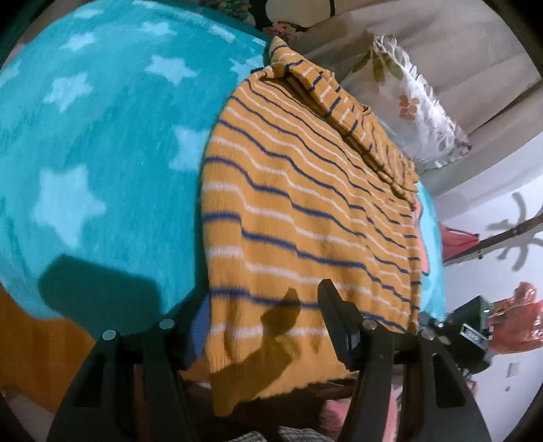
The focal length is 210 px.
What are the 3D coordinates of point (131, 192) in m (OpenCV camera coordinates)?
(-0.082, -0.021, 0.104)

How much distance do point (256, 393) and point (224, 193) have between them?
0.125 metres

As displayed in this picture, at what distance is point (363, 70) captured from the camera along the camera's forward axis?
13.52 inches

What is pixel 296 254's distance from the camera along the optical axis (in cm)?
14.9

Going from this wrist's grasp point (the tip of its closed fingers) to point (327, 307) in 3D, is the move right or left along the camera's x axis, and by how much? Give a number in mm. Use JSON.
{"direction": "right", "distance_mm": 29}

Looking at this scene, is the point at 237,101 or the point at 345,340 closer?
the point at 345,340

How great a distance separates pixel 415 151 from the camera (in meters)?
0.494

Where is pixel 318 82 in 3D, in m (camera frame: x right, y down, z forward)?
(0.069, -0.201, 0.234)

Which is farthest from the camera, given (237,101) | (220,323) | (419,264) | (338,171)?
(419,264)

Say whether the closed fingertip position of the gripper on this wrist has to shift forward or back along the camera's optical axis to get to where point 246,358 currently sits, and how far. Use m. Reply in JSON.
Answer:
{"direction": "back", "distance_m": 0.035}

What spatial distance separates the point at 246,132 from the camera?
163 mm

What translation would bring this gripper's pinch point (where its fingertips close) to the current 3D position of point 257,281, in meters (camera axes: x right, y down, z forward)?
(-0.006, -0.002, -0.007)

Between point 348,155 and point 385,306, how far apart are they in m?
0.201

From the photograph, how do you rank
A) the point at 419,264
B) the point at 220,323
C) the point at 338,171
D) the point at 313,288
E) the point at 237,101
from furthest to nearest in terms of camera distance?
1. the point at 419,264
2. the point at 338,171
3. the point at 237,101
4. the point at 313,288
5. the point at 220,323

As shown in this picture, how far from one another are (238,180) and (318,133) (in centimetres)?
15.0

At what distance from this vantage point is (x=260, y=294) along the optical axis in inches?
4.79

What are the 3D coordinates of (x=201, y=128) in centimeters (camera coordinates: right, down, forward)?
(-5.4, -7.8, 14.7)

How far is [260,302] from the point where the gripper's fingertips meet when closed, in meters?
0.016

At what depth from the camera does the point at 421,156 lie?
1.654 ft

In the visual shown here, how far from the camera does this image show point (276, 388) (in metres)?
0.105

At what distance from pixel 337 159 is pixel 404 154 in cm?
47.1

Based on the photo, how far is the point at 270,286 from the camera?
5.03 inches

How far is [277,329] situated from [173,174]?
0.392 feet

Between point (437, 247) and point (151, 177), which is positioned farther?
point (437, 247)

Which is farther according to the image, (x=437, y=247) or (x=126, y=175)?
(x=437, y=247)

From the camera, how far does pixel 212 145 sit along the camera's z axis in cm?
13.8

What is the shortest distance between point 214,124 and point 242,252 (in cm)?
11.0
